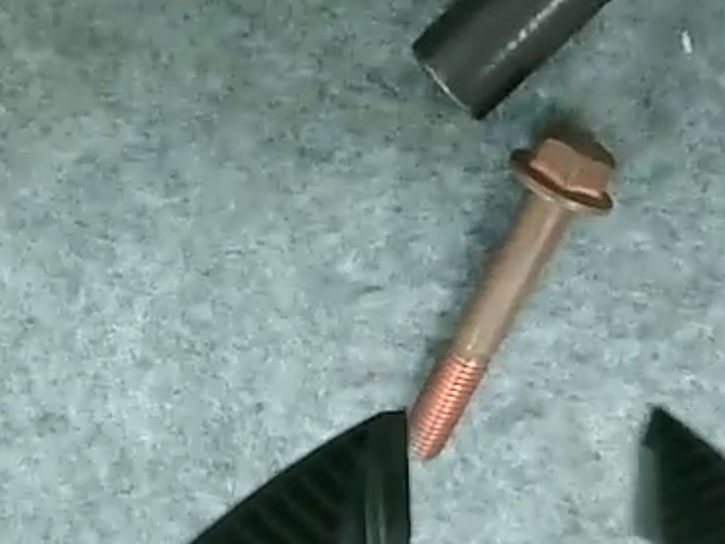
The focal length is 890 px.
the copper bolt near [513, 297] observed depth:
17 cm
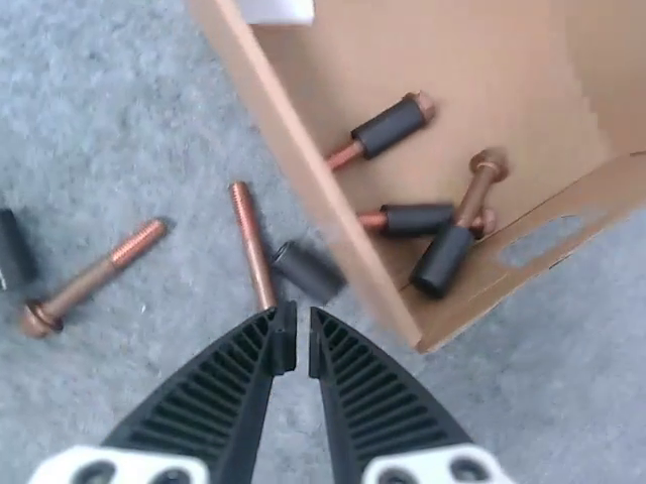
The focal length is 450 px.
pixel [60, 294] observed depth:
20 cm
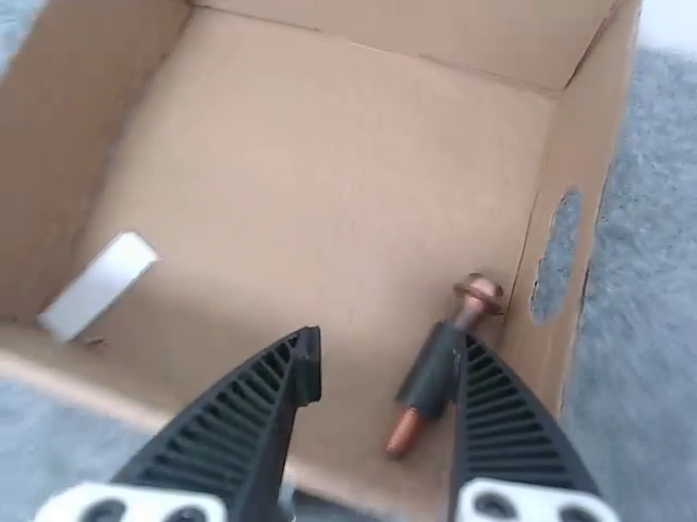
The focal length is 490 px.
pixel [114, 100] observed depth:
21 cm
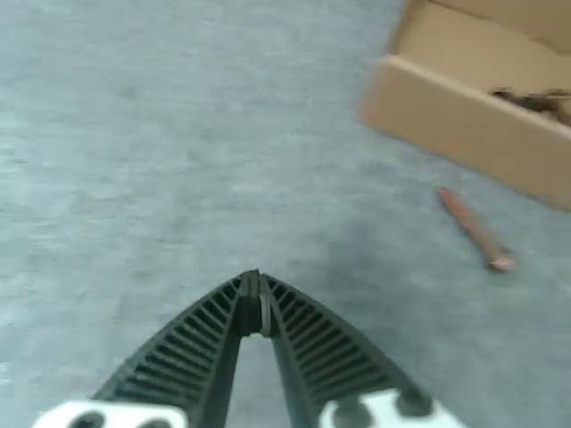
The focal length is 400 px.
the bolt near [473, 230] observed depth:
30 cm
